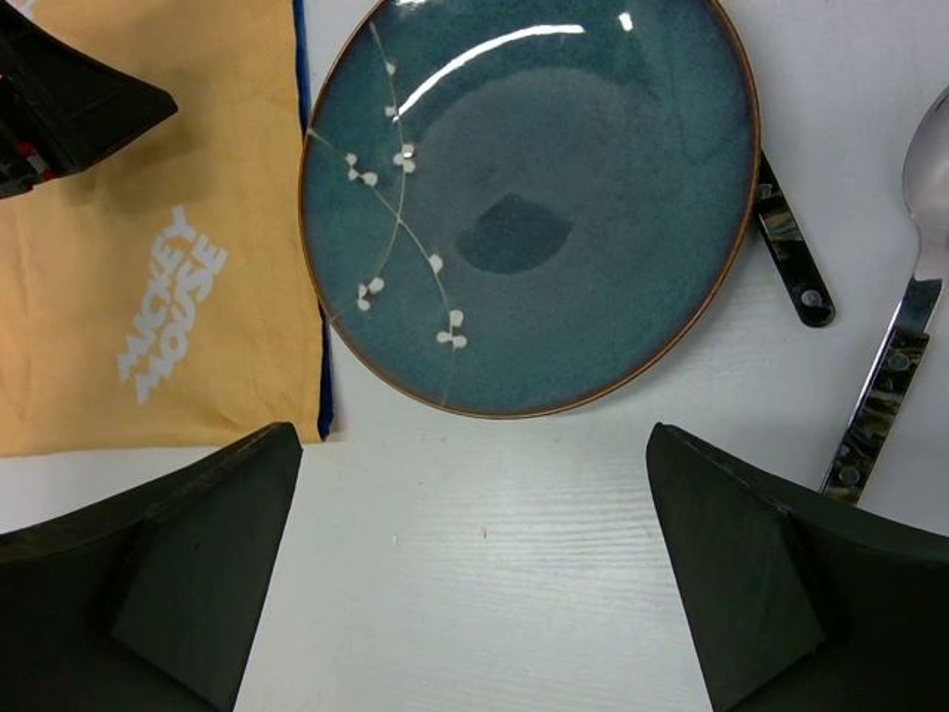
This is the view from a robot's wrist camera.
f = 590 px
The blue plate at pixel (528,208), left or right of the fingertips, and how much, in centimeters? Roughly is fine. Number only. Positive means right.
3
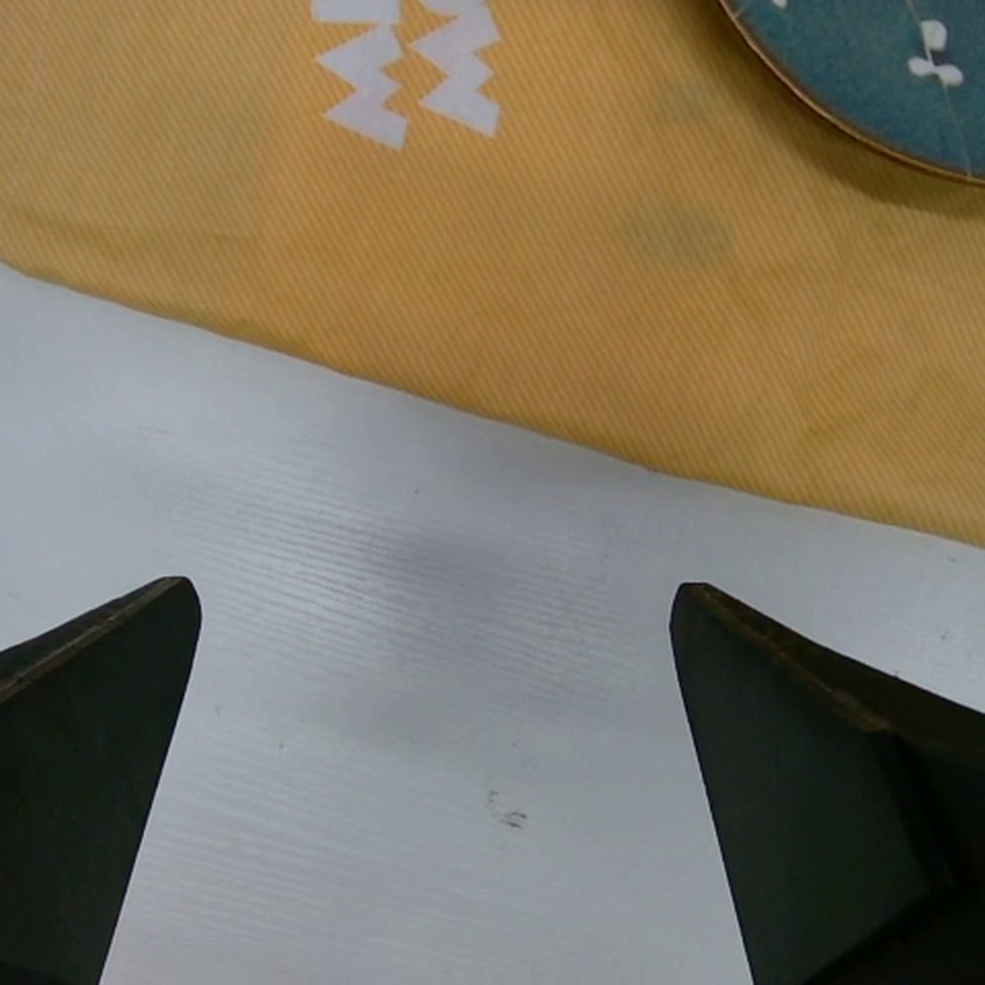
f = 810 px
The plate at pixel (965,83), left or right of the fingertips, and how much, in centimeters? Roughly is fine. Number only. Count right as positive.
14
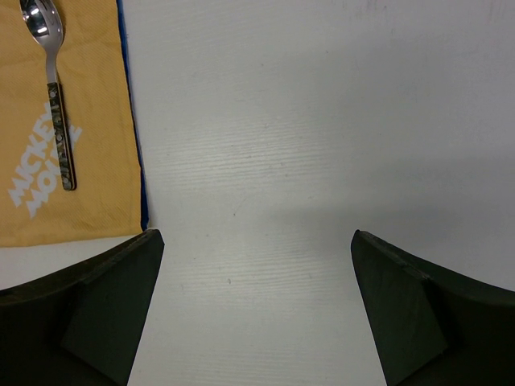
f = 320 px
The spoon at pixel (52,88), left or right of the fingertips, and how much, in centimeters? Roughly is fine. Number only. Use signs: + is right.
-22
